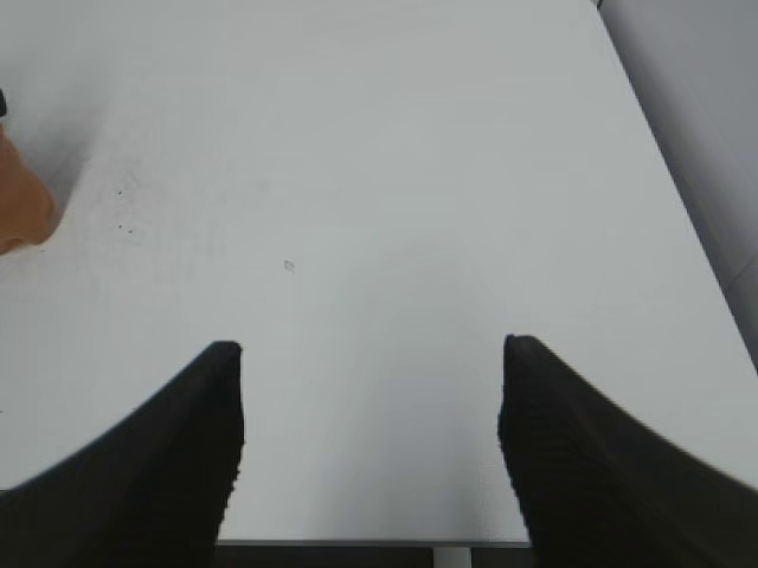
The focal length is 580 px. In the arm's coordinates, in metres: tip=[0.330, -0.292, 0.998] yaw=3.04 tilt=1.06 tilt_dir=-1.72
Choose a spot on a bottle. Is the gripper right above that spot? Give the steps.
Bottle: pixel (21, 207)
Spot straight below the gripper: below the image
Error right in the image ≈ -0.222 m
Error up in the image ≈ 0.223 m
Image right, in the arm's axes = (cos(yaw), sin(yaw)) = (cos(3.04), sin(3.04)) = (-0.995, 0.101)
Image up, in the arm's axes = (-sin(yaw), cos(yaw)) = (-0.101, -0.995)
Move = error right × image right + error up × image up = -0.222 × (-0.995, 0.101) + 0.223 × (-0.101, -0.995) = (0.198, -0.244) m
Target = tip + move = (0.330, -0.292) + (0.198, -0.244) = (0.528, -0.536) m
Length of the move = √(0.198² + (-0.244)²) = 0.314 m
Lined up (within 0.02 m)? 0.314 ≥ 0.02, so no
